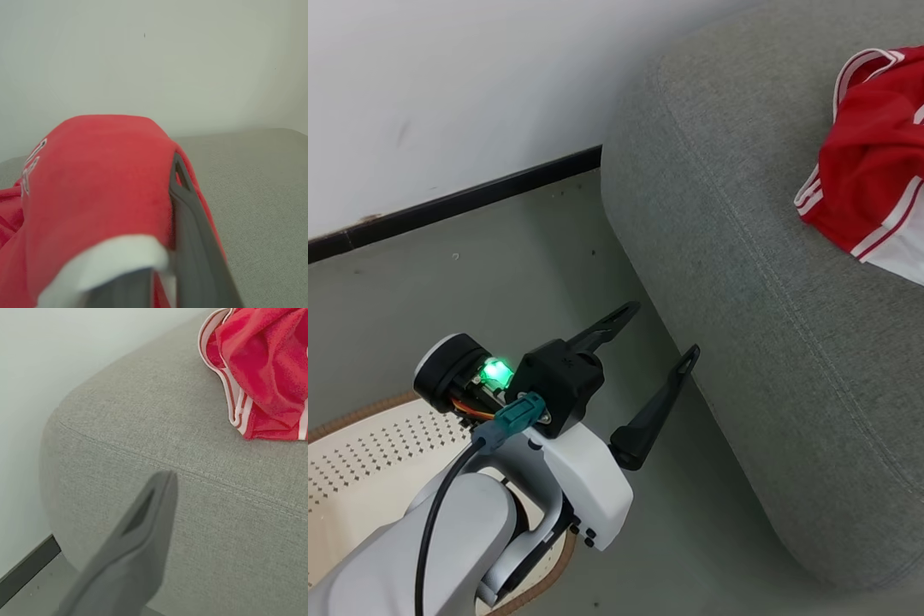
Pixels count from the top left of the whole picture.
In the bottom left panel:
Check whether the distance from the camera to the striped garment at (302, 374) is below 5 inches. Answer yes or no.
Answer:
no
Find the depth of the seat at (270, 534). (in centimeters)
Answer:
approximately 34.1 centimeters
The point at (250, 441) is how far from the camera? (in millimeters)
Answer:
approximately 375 millimeters
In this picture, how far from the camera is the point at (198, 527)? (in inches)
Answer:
approximately 15.2 inches
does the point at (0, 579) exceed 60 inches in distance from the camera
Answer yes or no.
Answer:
no
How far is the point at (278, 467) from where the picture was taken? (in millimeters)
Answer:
approximately 350 millimeters
